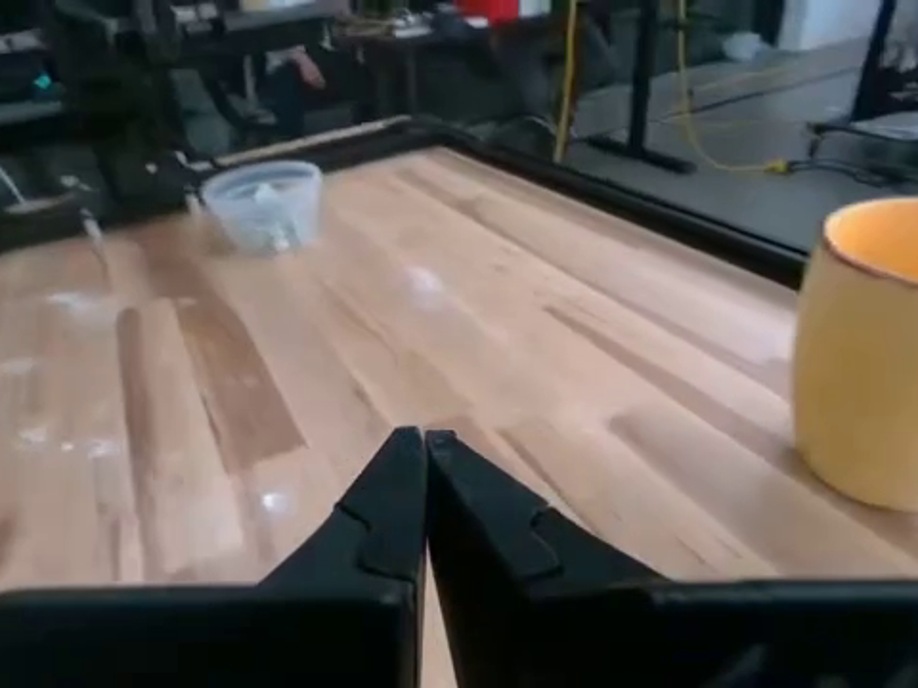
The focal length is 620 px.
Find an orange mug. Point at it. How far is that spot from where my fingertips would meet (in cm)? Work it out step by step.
Where the fingertips would meet: pixel (432, 451), depth ≈ 10.9 cm
Orange mug: pixel (897, 354), depth ≈ 20.3 cm
Forward = object depth - fingertip depth = 20.3 - 10.9 = 9.4 cm
Right of the fingertips ≈ 16.4 cm
Down from the fingertips ≈ -1.6 cm
Distance = √(forward² + right² + down²) = √(9.4² + 16.4² + (-1.6)²) = 19.0 cm
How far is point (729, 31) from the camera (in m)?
4.805
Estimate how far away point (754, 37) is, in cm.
473.2
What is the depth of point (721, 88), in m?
4.024
